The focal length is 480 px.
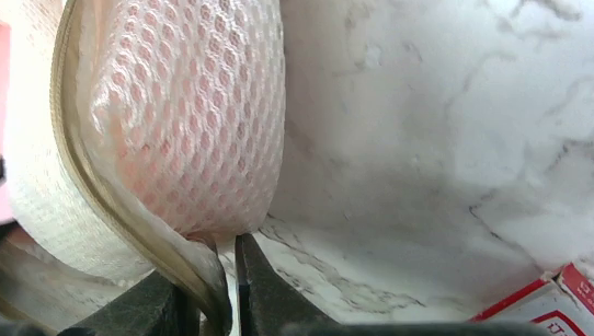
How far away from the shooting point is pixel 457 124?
154 mm

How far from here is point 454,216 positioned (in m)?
0.160

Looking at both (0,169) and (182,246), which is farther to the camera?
(0,169)

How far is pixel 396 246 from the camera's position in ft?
0.572

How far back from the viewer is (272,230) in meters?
0.208

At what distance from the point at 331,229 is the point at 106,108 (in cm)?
10.7

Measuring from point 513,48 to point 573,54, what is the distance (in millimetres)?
15

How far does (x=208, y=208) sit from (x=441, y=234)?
0.083 metres

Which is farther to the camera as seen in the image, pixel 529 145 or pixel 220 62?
pixel 529 145

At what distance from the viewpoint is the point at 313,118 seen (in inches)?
7.25

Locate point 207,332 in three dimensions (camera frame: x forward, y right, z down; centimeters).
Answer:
(11.9, -2.3, 4.2)

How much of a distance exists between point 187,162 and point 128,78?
2.5cm

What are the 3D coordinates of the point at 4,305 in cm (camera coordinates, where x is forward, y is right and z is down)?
(15.7, -10.5, 5.0)

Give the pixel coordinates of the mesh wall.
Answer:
(198,81)

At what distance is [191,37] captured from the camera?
0.117 metres

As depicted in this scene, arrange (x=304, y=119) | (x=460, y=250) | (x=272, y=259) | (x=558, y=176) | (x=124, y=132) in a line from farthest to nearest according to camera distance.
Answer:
(x=272, y=259)
(x=304, y=119)
(x=460, y=250)
(x=558, y=176)
(x=124, y=132)

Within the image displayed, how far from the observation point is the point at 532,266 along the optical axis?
149mm

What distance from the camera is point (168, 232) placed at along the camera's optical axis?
0.111 meters
